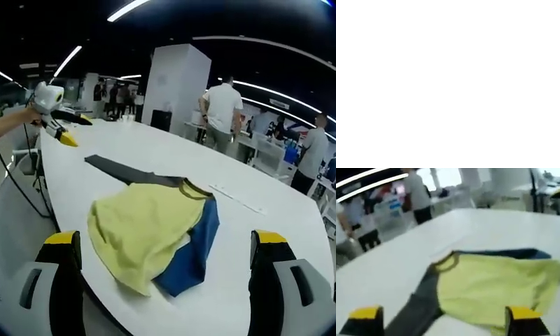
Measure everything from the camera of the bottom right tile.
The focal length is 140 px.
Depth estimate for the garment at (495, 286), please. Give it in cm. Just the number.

35.9

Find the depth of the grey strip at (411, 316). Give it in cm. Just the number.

33.8

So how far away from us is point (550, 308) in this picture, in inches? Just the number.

9.7

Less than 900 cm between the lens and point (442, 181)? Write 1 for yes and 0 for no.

1

